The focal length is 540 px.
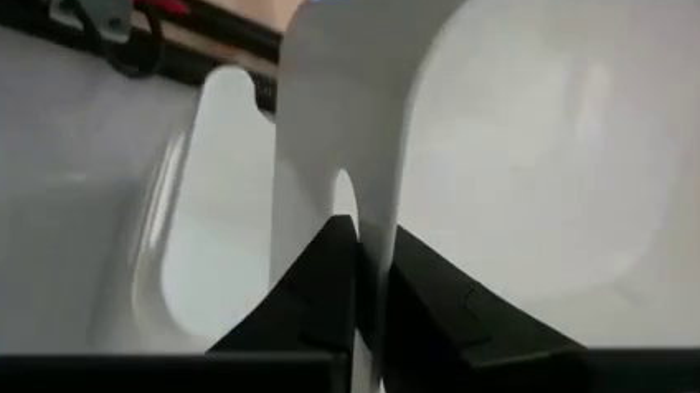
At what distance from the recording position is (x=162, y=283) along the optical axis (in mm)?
189

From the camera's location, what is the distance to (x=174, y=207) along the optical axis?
204 mm

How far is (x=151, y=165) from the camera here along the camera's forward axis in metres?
0.315

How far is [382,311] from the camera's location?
88 millimetres

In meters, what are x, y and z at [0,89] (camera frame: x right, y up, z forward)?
(-0.186, 0.056, 0.272)

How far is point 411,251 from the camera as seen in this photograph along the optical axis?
0.290 ft

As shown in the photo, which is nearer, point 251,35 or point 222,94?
point 222,94

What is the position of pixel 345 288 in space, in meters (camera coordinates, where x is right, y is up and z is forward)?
(-0.001, -0.012, 0.075)

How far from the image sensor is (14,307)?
0.793 ft

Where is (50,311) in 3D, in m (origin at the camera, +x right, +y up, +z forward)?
(-0.142, -0.054, 0.252)

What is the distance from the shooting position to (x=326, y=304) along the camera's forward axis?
2.77 inches

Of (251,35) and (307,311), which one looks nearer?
(307,311)

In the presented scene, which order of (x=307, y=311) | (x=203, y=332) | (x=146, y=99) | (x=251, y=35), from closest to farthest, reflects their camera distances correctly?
(x=307, y=311) < (x=203, y=332) < (x=146, y=99) < (x=251, y=35)

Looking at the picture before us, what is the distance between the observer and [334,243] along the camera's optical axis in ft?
0.300

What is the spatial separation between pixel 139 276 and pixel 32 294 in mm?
93

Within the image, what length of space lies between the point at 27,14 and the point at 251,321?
11.76 inches

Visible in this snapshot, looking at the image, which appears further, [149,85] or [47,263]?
[149,85]

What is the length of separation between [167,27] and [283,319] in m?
0.333

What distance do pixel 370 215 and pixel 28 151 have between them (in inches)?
9.79

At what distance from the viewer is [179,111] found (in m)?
0.343

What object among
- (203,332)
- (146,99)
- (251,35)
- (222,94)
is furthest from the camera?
(251,35)

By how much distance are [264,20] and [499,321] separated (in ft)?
1.297

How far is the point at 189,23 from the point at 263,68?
0.065 m
